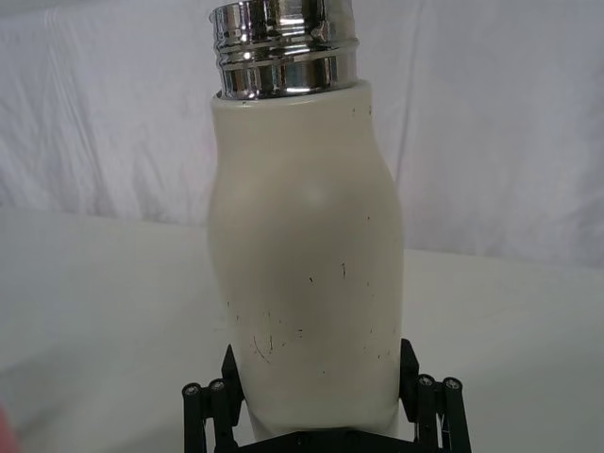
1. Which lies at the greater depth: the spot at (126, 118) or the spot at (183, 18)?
Farther: the spot at (126, 118)
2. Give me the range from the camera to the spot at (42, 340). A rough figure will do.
I'd say 34 cm.
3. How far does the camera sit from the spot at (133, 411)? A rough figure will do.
26 cm from the camera.
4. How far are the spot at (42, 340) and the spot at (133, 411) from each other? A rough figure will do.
Roughly 15 cm.
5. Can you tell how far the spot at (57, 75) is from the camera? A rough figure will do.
Its depth is about 59 cm.
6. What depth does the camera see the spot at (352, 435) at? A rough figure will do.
The spot at (352, 435) sits about 13 cm away.
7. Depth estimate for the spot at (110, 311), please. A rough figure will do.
That's 38 cm.
